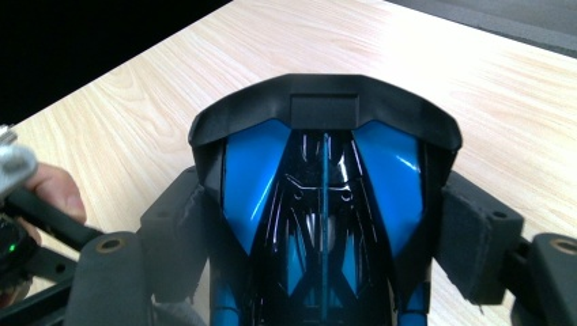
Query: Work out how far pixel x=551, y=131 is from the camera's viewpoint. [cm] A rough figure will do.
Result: 25 centimeters
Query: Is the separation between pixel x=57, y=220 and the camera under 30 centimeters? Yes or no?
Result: yes
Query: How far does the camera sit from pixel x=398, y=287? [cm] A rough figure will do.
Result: 7 centimeters
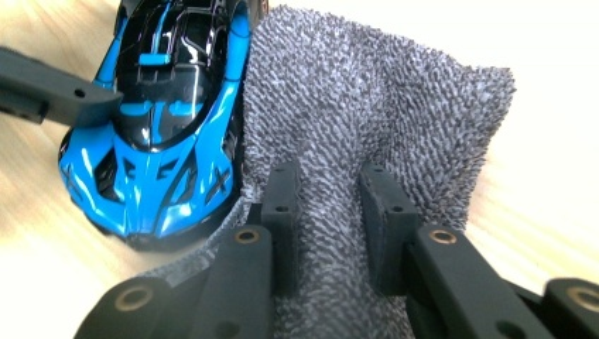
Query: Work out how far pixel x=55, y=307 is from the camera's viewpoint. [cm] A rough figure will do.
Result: 11 centimeters
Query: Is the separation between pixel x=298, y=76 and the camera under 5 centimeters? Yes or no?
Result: no
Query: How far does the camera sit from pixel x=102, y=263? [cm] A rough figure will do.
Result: 12 centimeters
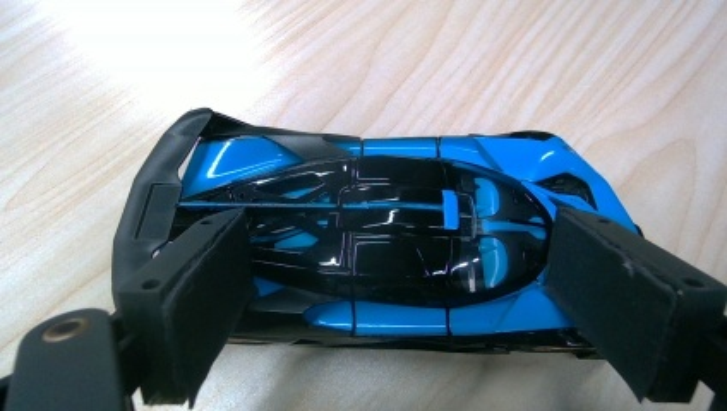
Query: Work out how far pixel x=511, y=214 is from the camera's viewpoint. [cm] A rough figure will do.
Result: 10 centimeters
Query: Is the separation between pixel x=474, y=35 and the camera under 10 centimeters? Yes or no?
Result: no
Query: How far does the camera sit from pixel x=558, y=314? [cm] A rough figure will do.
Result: 9 centimeters
